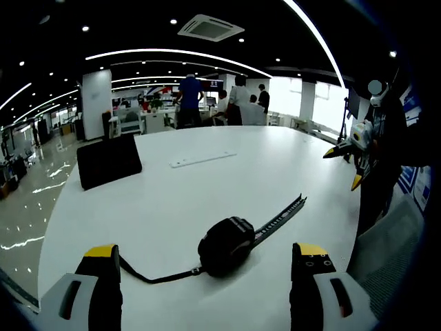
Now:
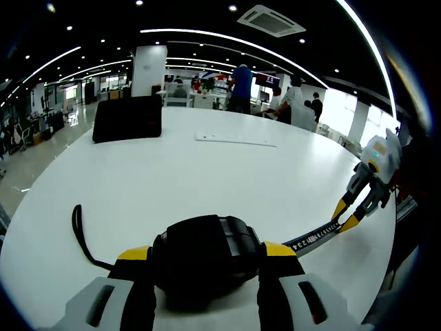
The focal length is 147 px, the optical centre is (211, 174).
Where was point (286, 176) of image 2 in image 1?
[253, 178]
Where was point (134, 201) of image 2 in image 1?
[156, 231]
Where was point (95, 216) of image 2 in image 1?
[132, 253]
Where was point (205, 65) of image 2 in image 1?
[149, 82]
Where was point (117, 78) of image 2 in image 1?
[66, 111]
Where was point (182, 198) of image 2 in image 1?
[189, 217]
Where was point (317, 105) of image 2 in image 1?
[264, 97]
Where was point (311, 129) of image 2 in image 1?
[263, 122]
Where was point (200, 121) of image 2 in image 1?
[166, 146]
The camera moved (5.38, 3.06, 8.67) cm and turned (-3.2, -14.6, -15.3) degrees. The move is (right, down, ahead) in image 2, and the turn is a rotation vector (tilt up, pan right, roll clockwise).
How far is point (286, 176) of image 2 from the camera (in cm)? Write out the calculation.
In image 1: (253, 178)
Lens distortion: too large to triangulate
Estimated depth ≈ 32.0 cm
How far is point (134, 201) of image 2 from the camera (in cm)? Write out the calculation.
In image 1: (156, 231)
Lens distortion: too large to triangulate
Estimated depth ≈ 19.5 cm
